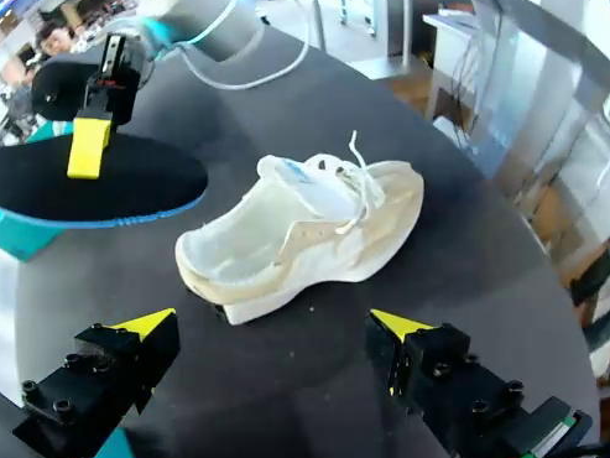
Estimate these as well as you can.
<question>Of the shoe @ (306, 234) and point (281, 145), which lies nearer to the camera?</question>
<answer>the shoe @ (306, 234)</answer>
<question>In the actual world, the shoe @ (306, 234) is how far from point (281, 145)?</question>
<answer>245 millimeters</answer>
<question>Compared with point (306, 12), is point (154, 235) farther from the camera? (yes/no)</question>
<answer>no</answer>
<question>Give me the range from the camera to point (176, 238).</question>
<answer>347 millimeters</answer>
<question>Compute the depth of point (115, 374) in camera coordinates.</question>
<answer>50 millimeters</answer>
